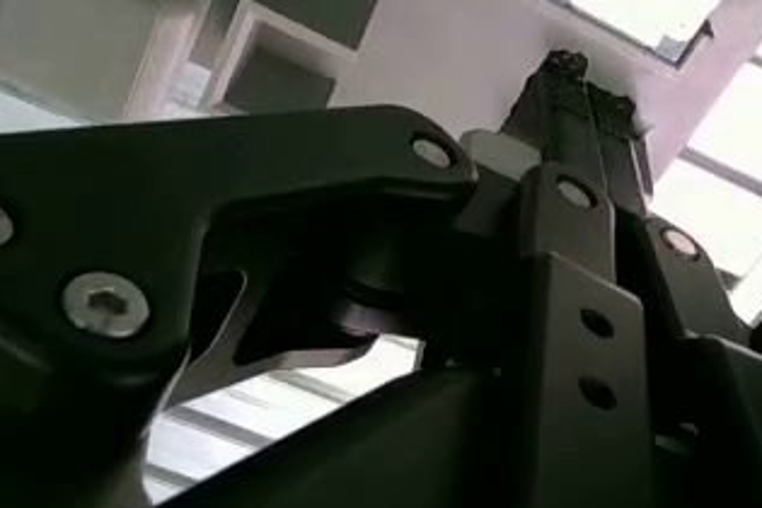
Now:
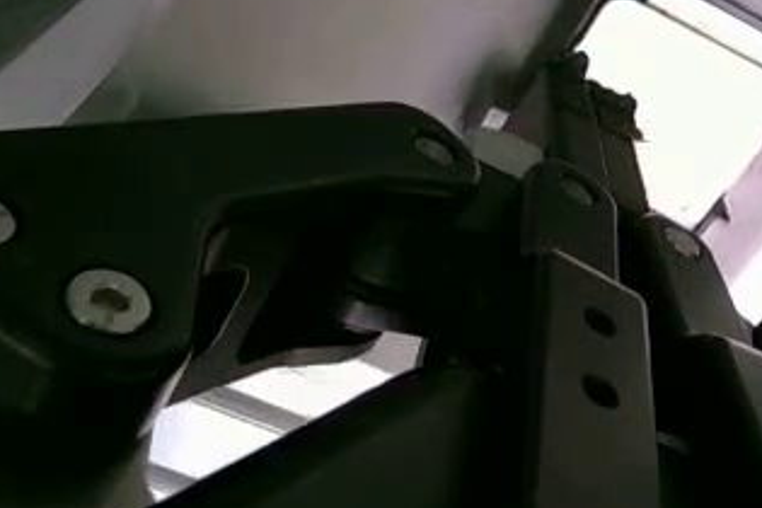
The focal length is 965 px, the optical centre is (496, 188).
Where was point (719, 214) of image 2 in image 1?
[706, 32]
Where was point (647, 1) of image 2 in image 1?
out of view
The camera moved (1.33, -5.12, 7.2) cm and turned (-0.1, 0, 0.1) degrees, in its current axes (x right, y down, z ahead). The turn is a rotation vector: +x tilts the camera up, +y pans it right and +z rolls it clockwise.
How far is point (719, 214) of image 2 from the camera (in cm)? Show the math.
Match in image 1: (706, 32)
Lens distortion: small
Without the rotation = (706, 32) rotated by (0.1, 0, -0.1) degrees = (706, 30)
Disparity in y = 30 - 214 = -184 px
Pixels from centre = 30 - 188 = -158 px
Depth = (focal length * move down - pixels from centre * move ahead) / disparity = (965 * (-5.12) - (-158) * 7.2) / (-184) = (-4940.8 - (-1137.6)) / (-184) = -3803.2 / (-184) = 20.7 cm
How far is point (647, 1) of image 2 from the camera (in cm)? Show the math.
Match in image 1: out of view, so can't triangulate
Depth by eye ≈ 17.9 cm
